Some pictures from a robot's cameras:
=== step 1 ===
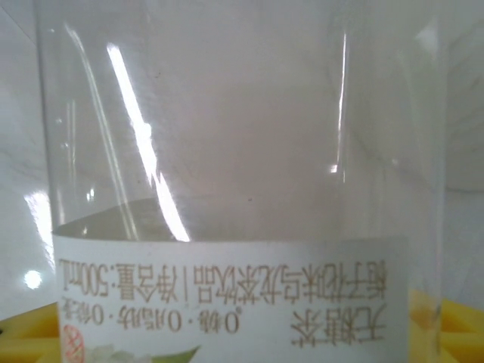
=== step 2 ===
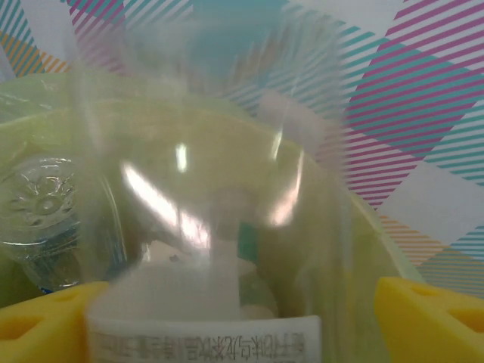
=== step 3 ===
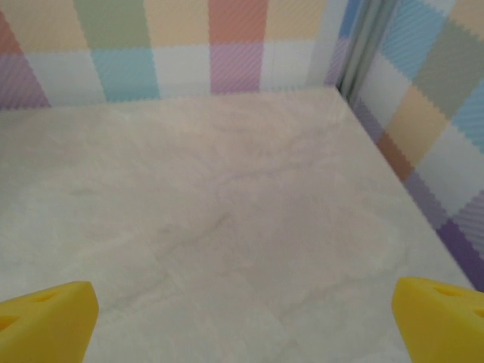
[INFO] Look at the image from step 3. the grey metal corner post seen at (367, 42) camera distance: 474 millimetres.
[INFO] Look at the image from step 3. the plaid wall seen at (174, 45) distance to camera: 447 millimetres.
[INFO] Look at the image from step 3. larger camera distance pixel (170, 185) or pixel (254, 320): Pixel (170, 185).
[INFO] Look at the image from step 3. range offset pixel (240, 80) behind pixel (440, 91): 135 millimetres.
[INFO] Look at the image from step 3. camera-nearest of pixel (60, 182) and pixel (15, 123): Pixel (60, 182).
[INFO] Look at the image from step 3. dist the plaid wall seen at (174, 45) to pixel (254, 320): 393 millimetres.
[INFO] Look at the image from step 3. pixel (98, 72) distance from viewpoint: 454 millimetres.
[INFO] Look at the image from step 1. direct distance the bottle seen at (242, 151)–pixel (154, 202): 75 millimetres.
